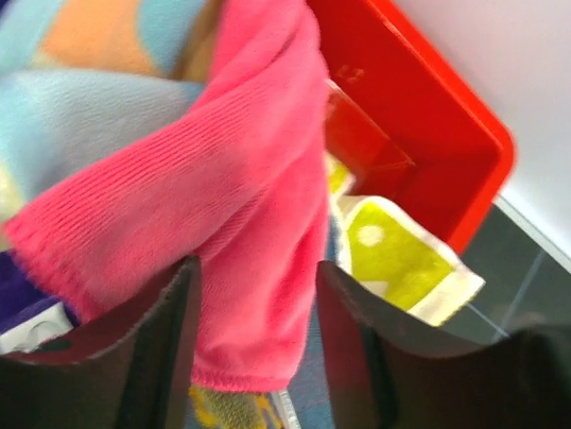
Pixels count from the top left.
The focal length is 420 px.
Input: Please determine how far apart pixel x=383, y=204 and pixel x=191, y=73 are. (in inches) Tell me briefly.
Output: Going straight from pixel x=383, y=204 to pixel x=191, y=73 covers 6 inches.
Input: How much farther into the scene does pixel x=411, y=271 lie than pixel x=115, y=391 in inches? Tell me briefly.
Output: Compared with pixel x=115, y=391, pixel x=411, y=271 is farther from the lens by 7 inches.
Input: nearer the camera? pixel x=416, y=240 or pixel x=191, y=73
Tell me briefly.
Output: Out of pixel x=416, y=240 and pixel x=191, y=73, closest to the camera is pixel x=191, y=73.
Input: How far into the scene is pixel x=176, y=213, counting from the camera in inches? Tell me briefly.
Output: Along the camera's viewing axis, pixel x=176, y=213 is 5 inches out.
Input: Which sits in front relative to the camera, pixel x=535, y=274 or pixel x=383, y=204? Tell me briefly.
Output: Of pixel x=383, y=204 and pixel x=535, y=274, the one nearer the lens is pixel x=383, y=204.
